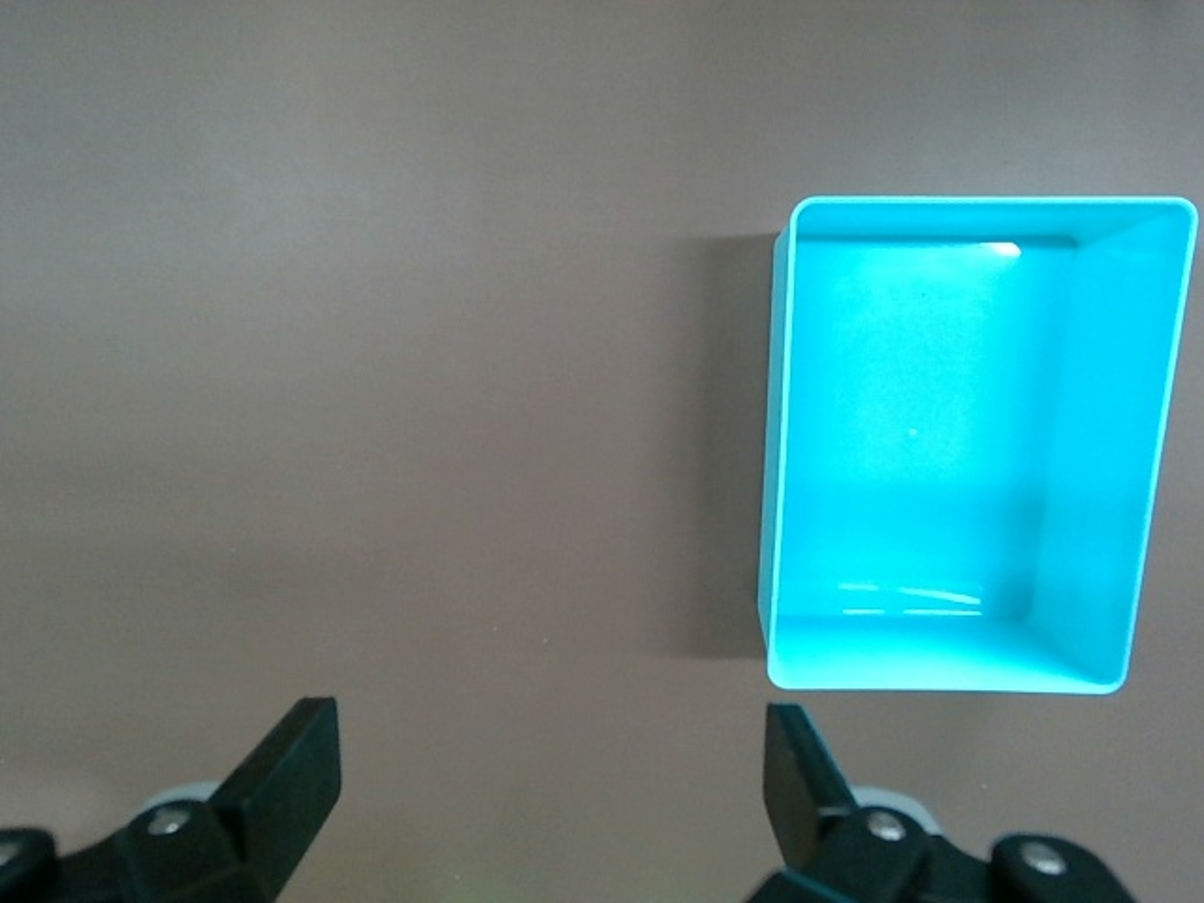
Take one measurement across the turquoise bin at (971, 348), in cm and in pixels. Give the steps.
Real span ≈ 32.2 cm
Edges: (964, 690), (987, 197)
Span in the image = √((987 − 964)² + (690 − 197)²) = 494 px
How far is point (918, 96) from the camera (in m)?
0.513
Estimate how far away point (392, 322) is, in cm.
55.6
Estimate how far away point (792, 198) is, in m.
0.529
